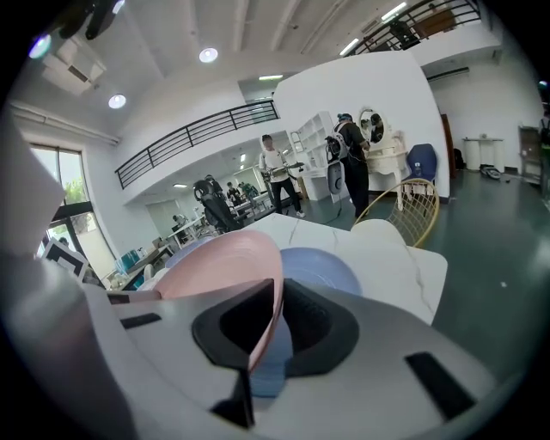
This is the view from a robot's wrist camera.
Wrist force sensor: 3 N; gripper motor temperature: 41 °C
Input: Distance to the point at (216, 149) exceeds distance to the blue plate at pixel (320, 270) by how much? Give it in centimetres. Digits only.
Output: 326
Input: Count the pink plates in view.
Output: There is one pink plate.
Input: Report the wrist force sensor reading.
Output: 3 N
Input: How do the pink plate at pixel (223, 257) and the point at (371, 134) compare, which is closer to the camera?
Output: pink plate at pixel (223, 257)
Input: How much distance lies between the pink plate at pixel (223, 257) and the point at (224, 271), point to point? Give it in centimetres. Digits only.
Output: 2
Input: Depth to the point at (224, 271), please. Give it in centimetres. Digits only.
Output: 15
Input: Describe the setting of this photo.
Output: It is a large indoor room with white walls, a dark green floor and a railed upper level.
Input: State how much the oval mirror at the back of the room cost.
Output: Can't tell from a photo.
